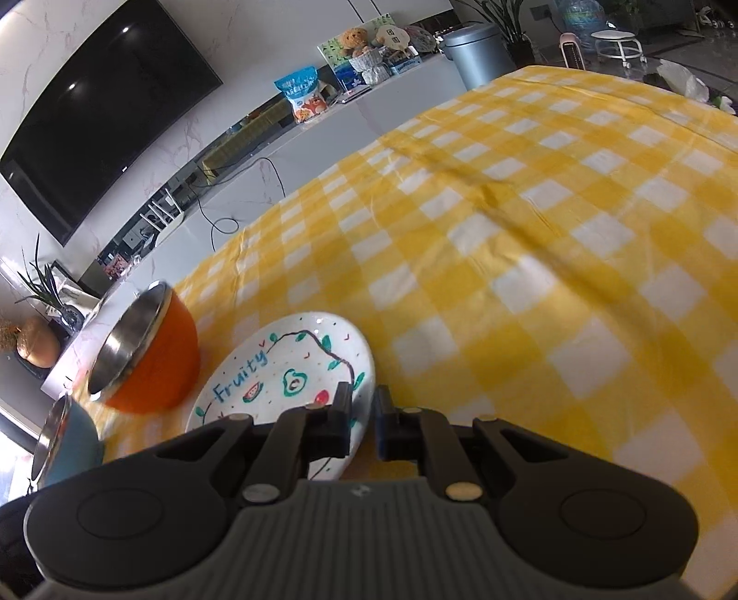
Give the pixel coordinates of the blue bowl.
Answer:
(64, 443)

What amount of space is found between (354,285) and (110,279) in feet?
6.491

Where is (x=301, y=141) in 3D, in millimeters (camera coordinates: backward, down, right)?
(-1240, -671, -243)

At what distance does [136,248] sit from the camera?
1.512 meters

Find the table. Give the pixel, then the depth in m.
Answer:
[530,258], 0.173 m

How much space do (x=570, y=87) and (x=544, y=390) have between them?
1.197 ft

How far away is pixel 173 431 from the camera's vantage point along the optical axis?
9.49 inches

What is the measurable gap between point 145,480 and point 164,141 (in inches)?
66.98

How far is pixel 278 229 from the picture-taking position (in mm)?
377

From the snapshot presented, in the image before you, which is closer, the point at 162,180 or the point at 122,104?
the point at 122,104

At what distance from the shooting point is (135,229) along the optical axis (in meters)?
1.457

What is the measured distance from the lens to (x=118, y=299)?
1.401 meters

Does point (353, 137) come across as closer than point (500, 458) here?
No

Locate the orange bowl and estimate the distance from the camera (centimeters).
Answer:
(147, 350), 21.1 centimeters

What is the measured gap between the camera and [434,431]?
8.2cm

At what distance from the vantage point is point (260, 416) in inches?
7.31

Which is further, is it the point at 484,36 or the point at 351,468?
the point at 484,36

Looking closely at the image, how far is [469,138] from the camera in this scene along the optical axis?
30.1 centimetres

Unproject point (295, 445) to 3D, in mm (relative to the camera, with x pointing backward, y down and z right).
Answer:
(-74, 31, -16)

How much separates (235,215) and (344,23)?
1012 mm
